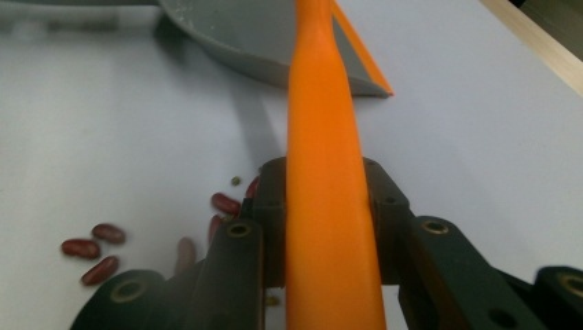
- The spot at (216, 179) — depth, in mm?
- 155 millimeters.
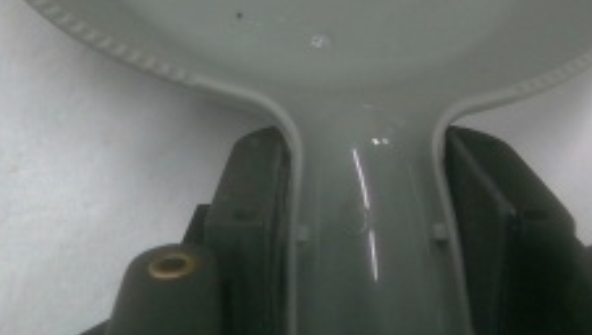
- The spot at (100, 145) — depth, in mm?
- 128 millimeters.
